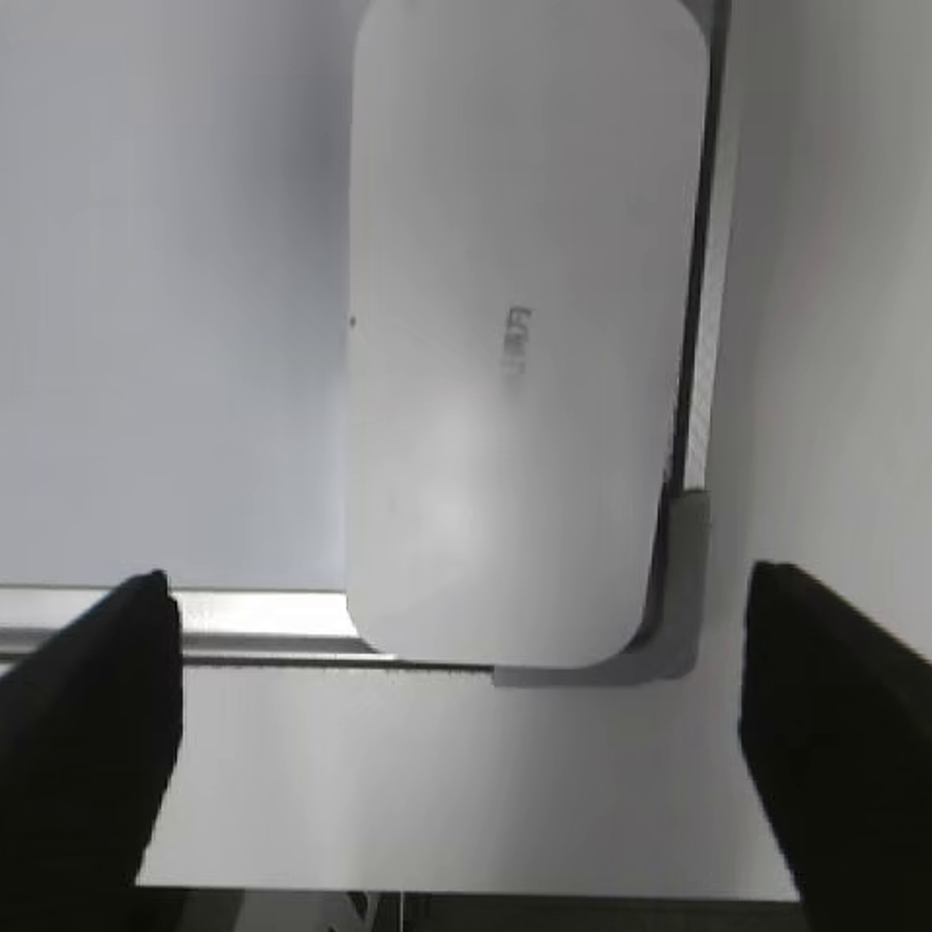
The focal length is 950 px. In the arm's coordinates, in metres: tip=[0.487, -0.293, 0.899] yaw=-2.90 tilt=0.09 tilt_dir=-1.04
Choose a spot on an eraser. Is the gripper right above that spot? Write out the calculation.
Eraser: at (512, 323)
Going straight down, the gripper lands at: (460, 442)
Gap right in the image ≈ 0.010 m
Gap up in the image ≈ 0.023 m
Image right, in the arm's axes = (cos(yaw), sin(yaw)) = (cos(-2.90), sin(-2.90)) = (-0.971, -0.239)
Image up, in the arm's axes = (-sin(yaw), cos(yaw)) = (0.239, -0.971)
Move = gap right × image right + gap up × image up = 0.010 × (-0.971, -0.239) + 0.023 × (0.239, -0.971) = (-0.004, -0.025) m
Goal = tip + move = (0.487, -0.293) + (-0.004, -0.025) = (0.483, -0.318) m
Length of the move = √((-0.004)² + (-0.025)²) = 0.025 m
Lined up (within 0.02 m)? 0.025 ≥ 0.02, so no
